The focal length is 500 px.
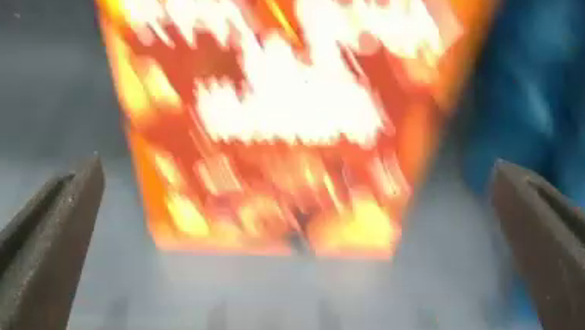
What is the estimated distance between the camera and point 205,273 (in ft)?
0.868

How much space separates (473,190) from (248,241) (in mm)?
150

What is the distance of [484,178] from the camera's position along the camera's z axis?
32.2cm

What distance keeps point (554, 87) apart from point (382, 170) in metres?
0.142

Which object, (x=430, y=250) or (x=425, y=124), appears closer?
(x=425, y=124)

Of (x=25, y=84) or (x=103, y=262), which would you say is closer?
(x=103, y=262)

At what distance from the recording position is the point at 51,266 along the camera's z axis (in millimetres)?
87

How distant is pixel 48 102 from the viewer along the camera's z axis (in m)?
0.364

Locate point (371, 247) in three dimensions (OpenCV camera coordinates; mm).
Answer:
(43, 45, 277)

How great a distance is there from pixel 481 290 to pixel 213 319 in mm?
141

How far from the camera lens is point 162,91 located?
0.198 metres

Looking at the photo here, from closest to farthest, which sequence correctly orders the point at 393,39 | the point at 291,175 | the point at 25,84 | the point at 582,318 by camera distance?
the point at 582,318, the point at 393,39, the point at 291,175, the point at 25,84

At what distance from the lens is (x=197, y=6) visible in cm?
17.4

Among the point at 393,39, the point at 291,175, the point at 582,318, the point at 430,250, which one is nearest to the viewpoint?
the point at 582,318

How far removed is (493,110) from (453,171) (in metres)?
0.047

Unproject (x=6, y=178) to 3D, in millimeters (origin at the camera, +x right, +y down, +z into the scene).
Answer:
(-181, 8, 308)

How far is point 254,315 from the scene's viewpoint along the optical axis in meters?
0.248

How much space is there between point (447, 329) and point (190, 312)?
0.421 feet

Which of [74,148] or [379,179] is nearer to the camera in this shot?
[379,179]

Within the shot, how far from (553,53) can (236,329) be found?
0.755 feet

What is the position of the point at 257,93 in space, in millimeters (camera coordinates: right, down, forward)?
(-14, -28, 199)

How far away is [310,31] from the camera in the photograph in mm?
181

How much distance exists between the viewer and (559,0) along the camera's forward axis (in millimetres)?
279
